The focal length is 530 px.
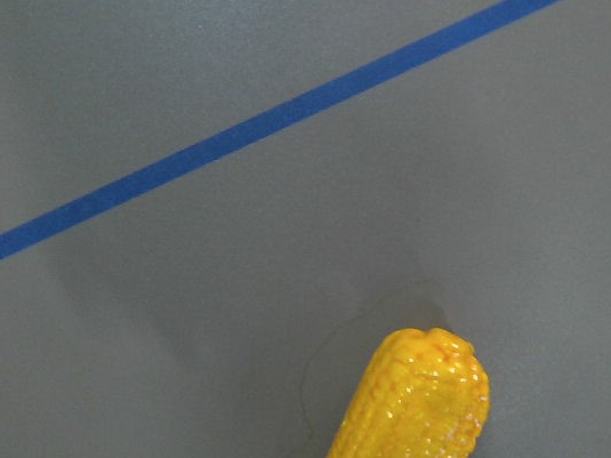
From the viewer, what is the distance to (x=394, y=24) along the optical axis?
22.7 centimetres

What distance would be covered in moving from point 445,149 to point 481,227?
0.124ft

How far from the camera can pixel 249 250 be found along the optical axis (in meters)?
0.233

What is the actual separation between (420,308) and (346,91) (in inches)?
3.95

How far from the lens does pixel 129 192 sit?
9.20 inches

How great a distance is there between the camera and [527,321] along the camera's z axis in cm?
22.9

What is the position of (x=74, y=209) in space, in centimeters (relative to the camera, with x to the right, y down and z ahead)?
(-10.1, -0.9, 23.5)

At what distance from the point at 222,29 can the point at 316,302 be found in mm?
126

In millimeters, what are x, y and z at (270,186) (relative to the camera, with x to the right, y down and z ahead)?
(-15, -19, 231)

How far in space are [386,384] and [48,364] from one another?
0.492 ft

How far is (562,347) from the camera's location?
0.228 meters

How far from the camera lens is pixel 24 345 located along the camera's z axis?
238mm

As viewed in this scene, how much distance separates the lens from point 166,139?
232mm

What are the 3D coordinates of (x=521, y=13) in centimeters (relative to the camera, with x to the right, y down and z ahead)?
(9.4, -9.4, 22.5)

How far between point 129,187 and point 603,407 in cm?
23.0

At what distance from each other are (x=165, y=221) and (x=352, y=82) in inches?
4.01

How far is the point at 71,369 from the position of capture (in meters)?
0.237

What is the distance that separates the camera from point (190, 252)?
23.4 centimetres
